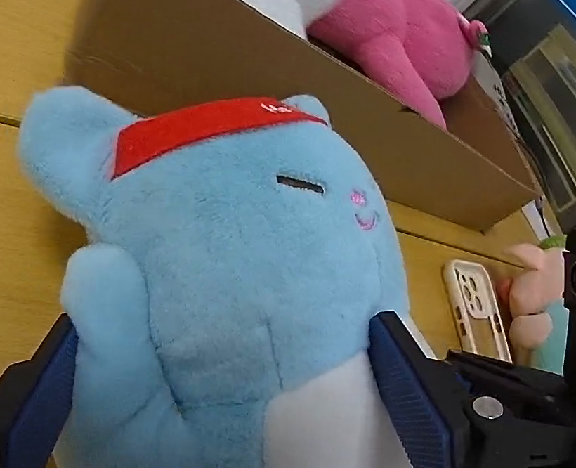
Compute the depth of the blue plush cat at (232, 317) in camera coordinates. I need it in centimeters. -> 9.8 centimetres
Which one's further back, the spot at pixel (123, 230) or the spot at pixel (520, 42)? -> the spot at pixel (520, 42)
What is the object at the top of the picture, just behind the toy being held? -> It is a brown cardboard box with soft toys in it.
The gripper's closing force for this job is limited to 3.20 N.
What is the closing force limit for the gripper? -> The closing force limit is 3.20 N.
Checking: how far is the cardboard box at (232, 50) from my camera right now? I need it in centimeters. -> 17.3 centimetres
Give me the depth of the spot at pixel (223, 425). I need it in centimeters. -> 9.6 centimetres
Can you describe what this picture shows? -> A light blue plush toy with a red headband is between two black gripper fingers on a wooden surface, with a cardboard box holding a pink plush toy behind it.
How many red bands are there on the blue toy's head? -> Just one.
